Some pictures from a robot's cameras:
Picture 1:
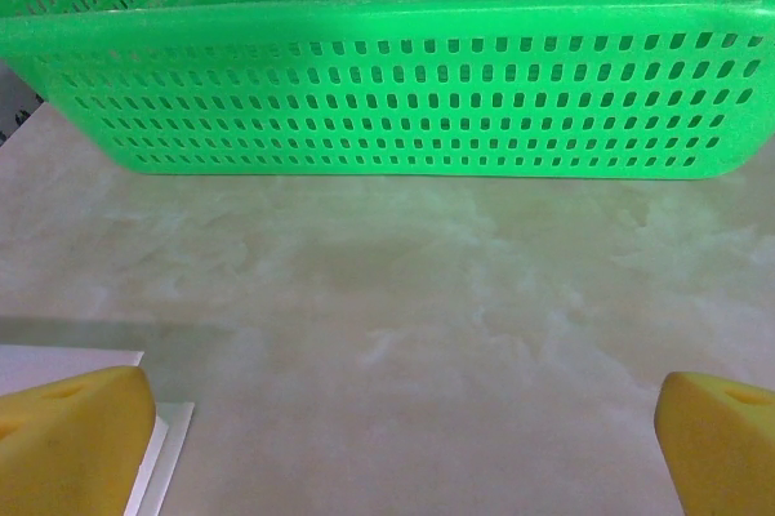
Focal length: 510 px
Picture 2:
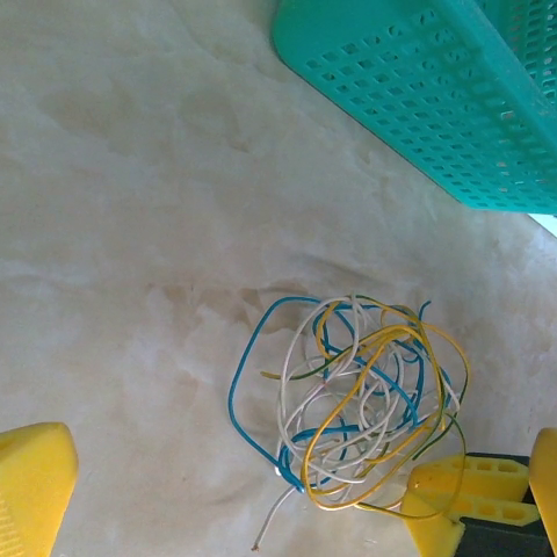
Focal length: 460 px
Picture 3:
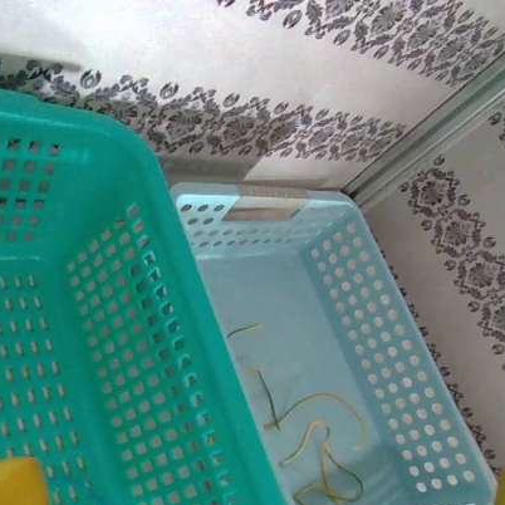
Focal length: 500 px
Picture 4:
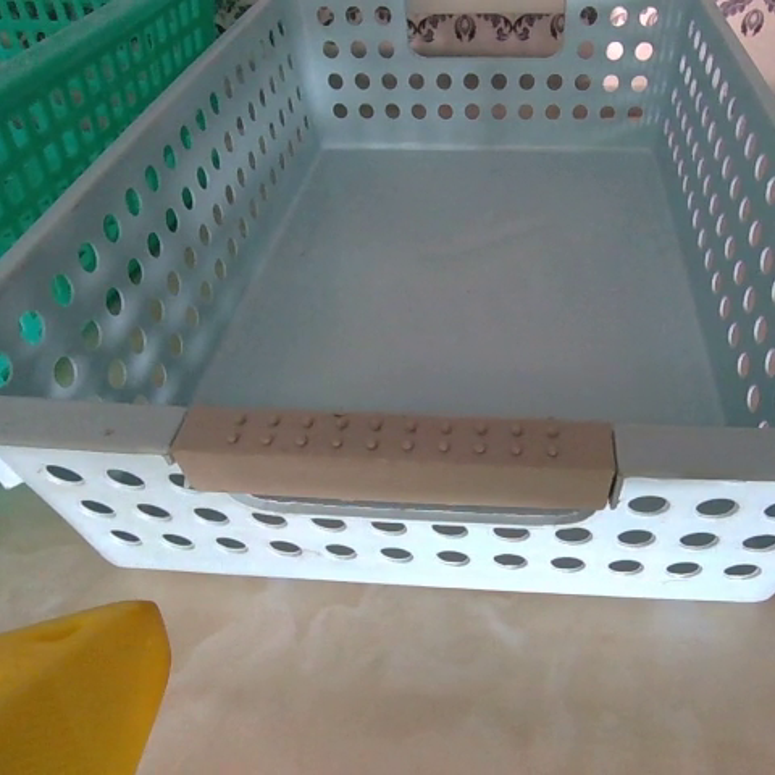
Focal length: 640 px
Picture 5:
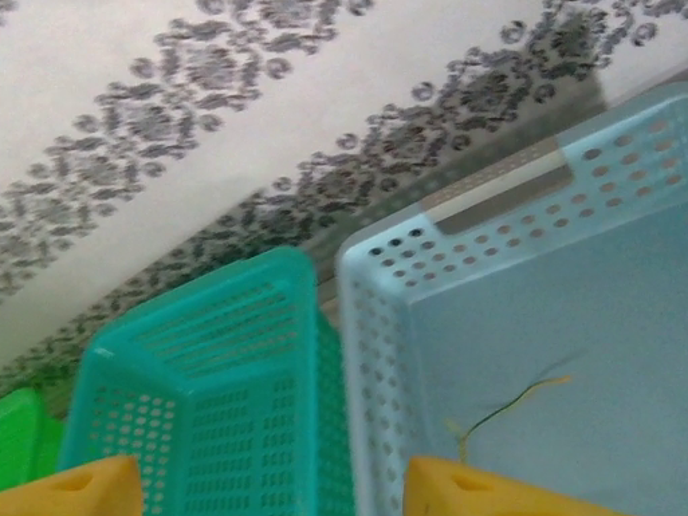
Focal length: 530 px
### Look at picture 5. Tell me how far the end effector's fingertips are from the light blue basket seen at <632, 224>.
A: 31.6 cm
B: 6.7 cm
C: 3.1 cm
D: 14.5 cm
A

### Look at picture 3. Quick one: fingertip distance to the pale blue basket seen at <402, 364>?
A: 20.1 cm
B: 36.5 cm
B

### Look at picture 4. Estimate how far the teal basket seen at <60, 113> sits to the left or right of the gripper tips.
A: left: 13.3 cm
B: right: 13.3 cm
A

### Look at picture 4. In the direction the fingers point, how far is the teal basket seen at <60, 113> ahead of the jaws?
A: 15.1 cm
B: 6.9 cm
A

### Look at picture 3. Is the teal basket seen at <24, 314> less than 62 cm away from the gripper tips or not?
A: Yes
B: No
A

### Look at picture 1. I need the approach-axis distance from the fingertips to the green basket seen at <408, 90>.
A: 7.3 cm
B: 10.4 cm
B

